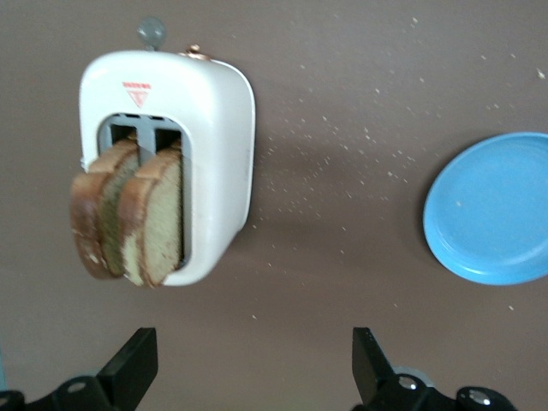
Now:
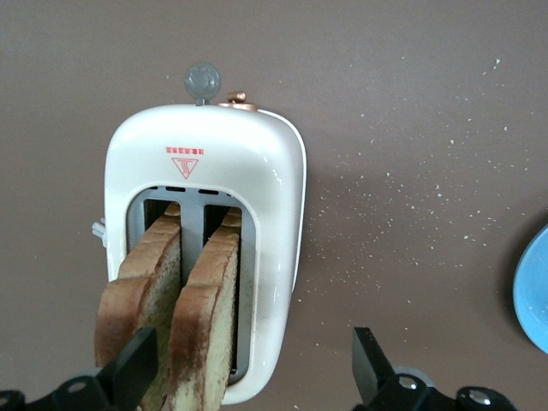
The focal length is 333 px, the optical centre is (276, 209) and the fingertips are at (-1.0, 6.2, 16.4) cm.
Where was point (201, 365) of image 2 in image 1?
[140, 226]
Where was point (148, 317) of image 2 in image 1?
[108, 200]
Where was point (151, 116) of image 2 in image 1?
[112, 58]
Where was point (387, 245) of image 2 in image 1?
[325, 180]
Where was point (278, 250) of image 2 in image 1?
[210, 163]
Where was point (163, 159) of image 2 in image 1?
[121, 92]
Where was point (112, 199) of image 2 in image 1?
[86, 124]
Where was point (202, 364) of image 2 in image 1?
[140, 225]
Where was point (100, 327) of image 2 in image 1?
[73, 201]
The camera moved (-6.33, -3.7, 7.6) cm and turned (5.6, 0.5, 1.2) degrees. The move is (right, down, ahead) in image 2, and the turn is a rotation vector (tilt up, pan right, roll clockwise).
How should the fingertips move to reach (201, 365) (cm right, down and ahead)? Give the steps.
Same point in image 1: (140, 226)
Lens distortion: small
With the camera's turn undone = (140, 226) rotated by (-5.6, -0.5, -1.2) degrees = (136, 262)
Disparity in y = 262 - 365 = -103 px
Pixels from centre = 262 - 209 = 53 px
Depth = (focal length * move down - pixels from centre * move ahead) / disparity = (333 * (-3.7) - 53 * 7.6) / (-103) = (-1232.1 - 402.8) / (-103) = -1634.9 / (-103) = 15.9 cm
Right of the camera = (x - centre x) * depth / focal length = (201 - 276) * 15.9 / 333 = -3.6 cm
Down from the camera = (y - centre y) * depth / focal length = (365 - 209) * 15.9 / 333 = 7.4 cm
From the fingertips = (right, down, depth) - fingertips = (-3.6, 7.4, 15.9) - (-1.0, 6.2, 16.4) = (-2.6, 1.2, -0.5) cm
Is that point where the fingertips would close? maybe
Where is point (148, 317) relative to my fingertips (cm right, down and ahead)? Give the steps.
Same point in image 1: (108, 200)
Lens distortion: small
With the camera's turn undone = (108, 200) rotated by (-5.6, -0.5, -1.2) degrees = (104, 236)
Disparity in y = 236 - 317 = -81 px
Pixels from centre = 236 - 209 = 27 px
Depth = (focal length * move down - pixels from centre * move ahead) / disparity = (333 * (-3.7) - 27 * 7.6) / (-81) = (-1232.1 - 205.2) / (-81) = -1437.3 / (-81) = 17.7 cm
Right of the camera = (x - centre x) * depth / focal length = (148 - 276) * 17.7 / 333 = -6.8 cm
Down from the camera = (y - centre y) * depth / focal length = (317 - 209) * 17.7 / 333 = 5.7 cm
From the fingertips = (right, down, depth) - fingertips = (-6.8, 5.7, 17.7) - (-1.0, 6.2, 16.4) = (-5.8, -0.5, 1.3) cm
Is that point where the fingertips would close? no
